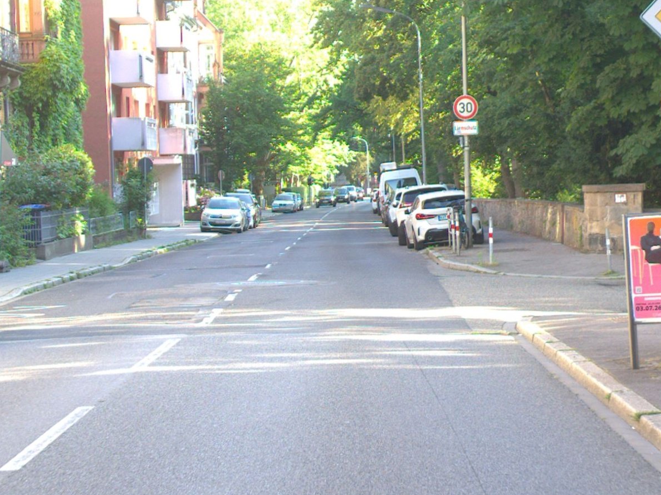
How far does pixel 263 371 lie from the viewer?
16.5 metres

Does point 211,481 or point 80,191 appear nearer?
point 211,481

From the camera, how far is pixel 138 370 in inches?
650

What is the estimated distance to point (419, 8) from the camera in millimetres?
75197

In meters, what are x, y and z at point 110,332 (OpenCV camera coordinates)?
(-2.49, 0.96, 21.68)

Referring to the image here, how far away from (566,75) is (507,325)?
29995 millimetres

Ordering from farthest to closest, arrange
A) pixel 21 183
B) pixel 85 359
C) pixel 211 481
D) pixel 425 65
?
pixel 425 65, pixel 21 183, pixel 85 359, pixel 211 481

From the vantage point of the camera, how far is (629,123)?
49417 millimetres

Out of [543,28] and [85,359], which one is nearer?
[85,359]

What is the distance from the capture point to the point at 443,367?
1707 cm

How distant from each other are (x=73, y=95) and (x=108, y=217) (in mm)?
5384

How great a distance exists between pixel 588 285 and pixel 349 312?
24.8 ft

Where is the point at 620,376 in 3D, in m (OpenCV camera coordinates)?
(2.33, 1.03, 15.30)

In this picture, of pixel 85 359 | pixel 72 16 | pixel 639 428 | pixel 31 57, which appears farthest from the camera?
pixel 72 16

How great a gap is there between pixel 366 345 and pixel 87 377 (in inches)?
166

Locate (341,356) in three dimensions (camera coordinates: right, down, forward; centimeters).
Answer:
(10, 103, 1801)

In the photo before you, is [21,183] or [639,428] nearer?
[639,428]

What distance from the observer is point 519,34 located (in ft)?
172

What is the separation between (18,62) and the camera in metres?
49.2

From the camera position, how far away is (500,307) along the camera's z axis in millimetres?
26409

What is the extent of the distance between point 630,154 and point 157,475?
39.6 meters

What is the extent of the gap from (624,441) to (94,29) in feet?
194

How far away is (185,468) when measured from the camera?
1064 centimetres
